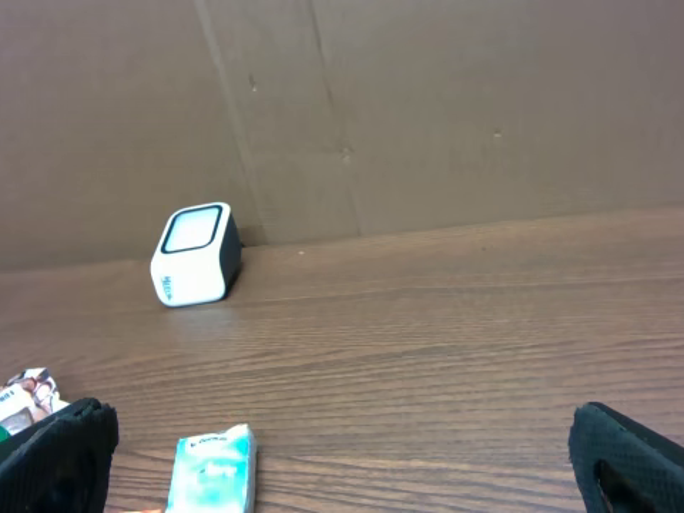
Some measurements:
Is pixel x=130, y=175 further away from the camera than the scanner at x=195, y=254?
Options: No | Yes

Yes

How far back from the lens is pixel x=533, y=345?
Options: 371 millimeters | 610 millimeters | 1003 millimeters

371 millimeters

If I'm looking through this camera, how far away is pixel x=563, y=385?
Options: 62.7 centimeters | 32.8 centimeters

32.8 centimeters

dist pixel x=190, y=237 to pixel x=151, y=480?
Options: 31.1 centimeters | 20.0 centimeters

31.1 centimeters

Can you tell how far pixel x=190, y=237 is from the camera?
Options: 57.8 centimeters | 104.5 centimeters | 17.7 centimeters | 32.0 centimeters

57.8 centimeters

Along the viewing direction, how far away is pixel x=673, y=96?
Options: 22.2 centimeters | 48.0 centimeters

48.0 centimeters

